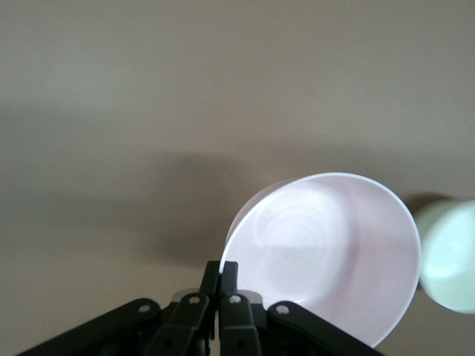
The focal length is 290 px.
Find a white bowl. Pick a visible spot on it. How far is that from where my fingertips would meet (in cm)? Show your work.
Where the fingertips would meet: at (221, 289), depth ≈ 16.4 cm
White bowl: at (448, 256), depth ≈ 29.1 cm
Forward = object depth - fingertip depth = 29.1 - 16.4 = 12.7 cm
Right of the fingertips ≈ 22.4 cm
Down from the fingertips ≈ 1.5 cm
Straight-line distance = sqrt(forward^2 + right^2 + down^2) = sqrt(12.7^2 + 22.4^2 + 1.5^2) = 25.8 cm
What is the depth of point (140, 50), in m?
0.26
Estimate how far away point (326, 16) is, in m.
0.27
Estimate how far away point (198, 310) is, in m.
0.11
